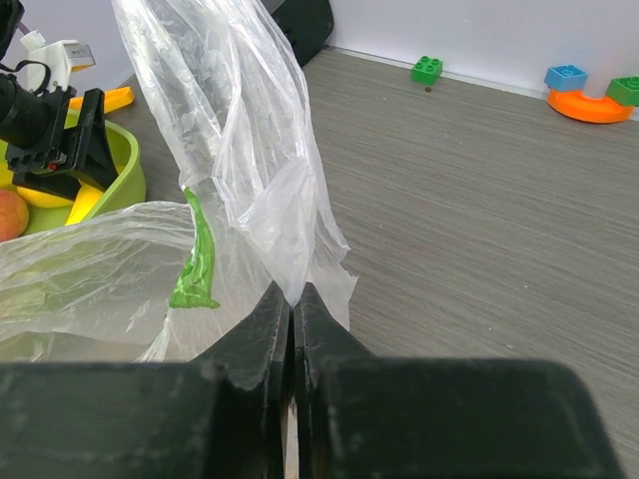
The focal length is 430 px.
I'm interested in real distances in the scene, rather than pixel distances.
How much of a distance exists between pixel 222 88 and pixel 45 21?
719mm

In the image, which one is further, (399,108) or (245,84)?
(399,108)

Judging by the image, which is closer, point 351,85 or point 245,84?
point 245,84

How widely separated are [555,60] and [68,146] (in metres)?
0.574

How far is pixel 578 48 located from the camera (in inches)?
20.37

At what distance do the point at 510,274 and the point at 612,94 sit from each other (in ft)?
0.891

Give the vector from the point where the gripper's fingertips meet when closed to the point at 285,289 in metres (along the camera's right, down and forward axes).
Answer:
(0.000, -0.003, -0.025)

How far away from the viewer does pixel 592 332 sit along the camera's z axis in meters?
0.386

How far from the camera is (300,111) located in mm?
142

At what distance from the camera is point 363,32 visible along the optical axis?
2.152 feet

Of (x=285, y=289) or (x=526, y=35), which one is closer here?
(x=285, y=289)

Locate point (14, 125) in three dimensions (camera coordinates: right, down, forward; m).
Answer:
(-0.296, -0.111, 0.402)

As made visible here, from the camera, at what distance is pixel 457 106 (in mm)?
572

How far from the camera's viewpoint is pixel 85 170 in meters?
0.446

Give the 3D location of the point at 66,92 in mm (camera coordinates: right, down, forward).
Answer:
(-268, -156, 442)

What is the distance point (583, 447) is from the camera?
0.102 ft

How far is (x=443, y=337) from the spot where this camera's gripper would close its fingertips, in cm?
28.9

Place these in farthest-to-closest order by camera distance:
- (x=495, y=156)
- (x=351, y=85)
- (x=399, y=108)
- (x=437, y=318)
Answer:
(x=351, y=85)
(x=399, y=108)
(x=495, y=156)
(x=437, y=318)

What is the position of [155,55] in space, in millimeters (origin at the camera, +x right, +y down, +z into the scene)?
(-52, -58, 133)

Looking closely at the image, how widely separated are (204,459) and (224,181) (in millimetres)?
110

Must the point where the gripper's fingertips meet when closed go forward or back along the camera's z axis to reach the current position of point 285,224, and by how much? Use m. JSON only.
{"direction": "back", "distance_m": 0.020}

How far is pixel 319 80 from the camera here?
0.645 meters

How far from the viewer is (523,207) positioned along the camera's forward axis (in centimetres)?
47.0

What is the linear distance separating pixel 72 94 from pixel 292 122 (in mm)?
426

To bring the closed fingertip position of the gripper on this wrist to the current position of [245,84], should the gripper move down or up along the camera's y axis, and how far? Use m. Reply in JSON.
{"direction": "up", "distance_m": 0.067}

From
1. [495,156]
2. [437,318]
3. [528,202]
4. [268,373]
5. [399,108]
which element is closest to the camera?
[268,373]

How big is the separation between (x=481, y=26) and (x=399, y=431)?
0.631m
